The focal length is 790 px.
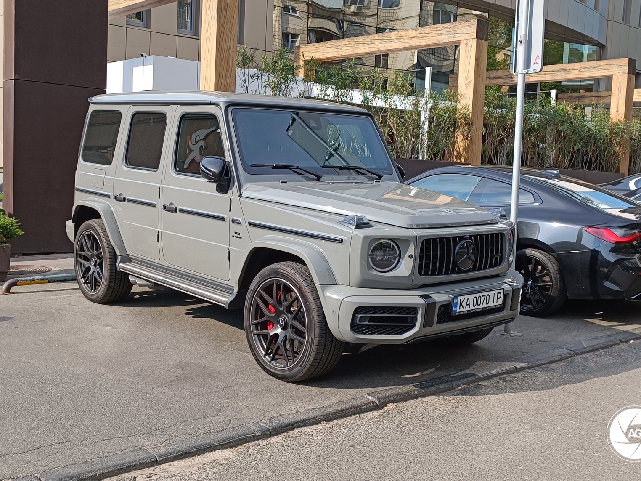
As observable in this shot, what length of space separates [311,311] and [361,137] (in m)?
2.16

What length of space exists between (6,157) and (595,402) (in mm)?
7845

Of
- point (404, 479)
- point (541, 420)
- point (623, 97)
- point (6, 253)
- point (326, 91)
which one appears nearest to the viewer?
point (404, 479)

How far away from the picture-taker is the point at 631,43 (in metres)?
33.8

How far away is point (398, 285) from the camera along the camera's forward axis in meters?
5.09

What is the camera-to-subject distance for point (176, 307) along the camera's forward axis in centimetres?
768

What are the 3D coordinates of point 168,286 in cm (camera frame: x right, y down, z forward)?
(-126, 38, 661)

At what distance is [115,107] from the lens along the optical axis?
293 inches

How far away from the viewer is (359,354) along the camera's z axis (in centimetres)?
628

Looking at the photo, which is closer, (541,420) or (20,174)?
(541,420)

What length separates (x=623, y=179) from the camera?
10.7 metres

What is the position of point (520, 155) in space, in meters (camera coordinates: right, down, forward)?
(1.69, -0.72, 6.67)

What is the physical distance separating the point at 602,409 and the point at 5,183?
7922 millimetres

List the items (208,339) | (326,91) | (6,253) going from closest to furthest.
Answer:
(208,339), (6,253), (326,91)

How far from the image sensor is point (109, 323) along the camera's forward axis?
6980 millimetres

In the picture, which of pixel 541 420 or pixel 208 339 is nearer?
pixel 541 420

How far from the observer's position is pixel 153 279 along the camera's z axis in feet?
22.4

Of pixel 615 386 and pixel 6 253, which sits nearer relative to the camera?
pixel 615 386

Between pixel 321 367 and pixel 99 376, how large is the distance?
1529 mm

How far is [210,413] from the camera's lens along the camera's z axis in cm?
478

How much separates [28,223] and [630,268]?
7.25m

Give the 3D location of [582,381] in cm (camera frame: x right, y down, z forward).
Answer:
(190, 102, 571)

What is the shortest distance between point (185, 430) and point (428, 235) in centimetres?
193
